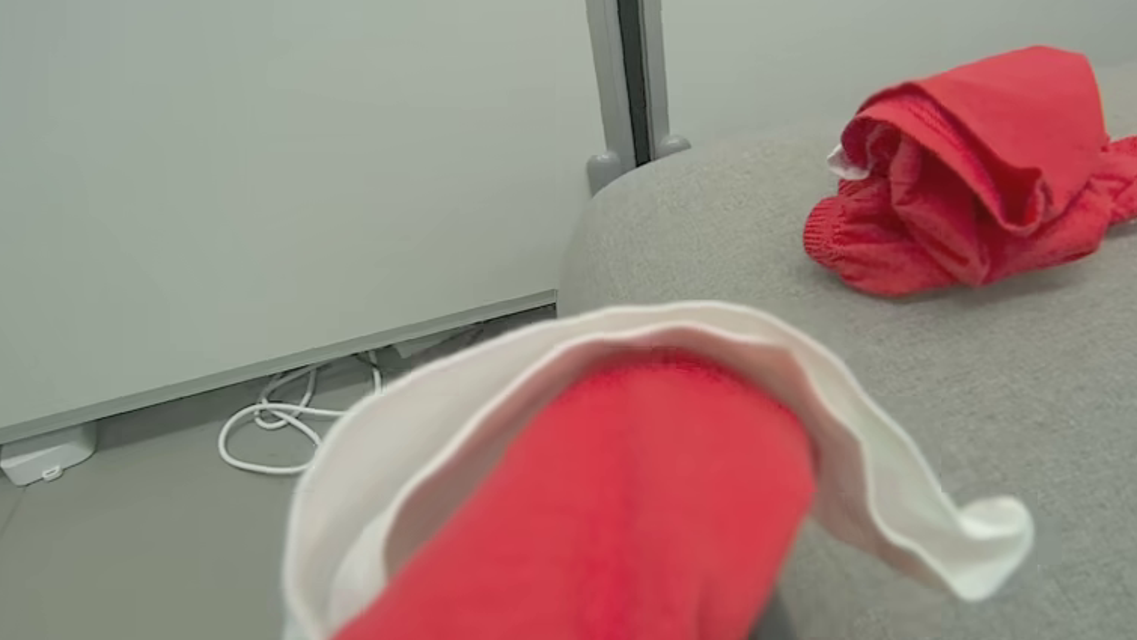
1. If the robot kept only the left half of the image, would the small white box at <39, 455> still be visible?
yes
2. Pushing it toward the image centre, which direction does the clothing go: right or left?
left
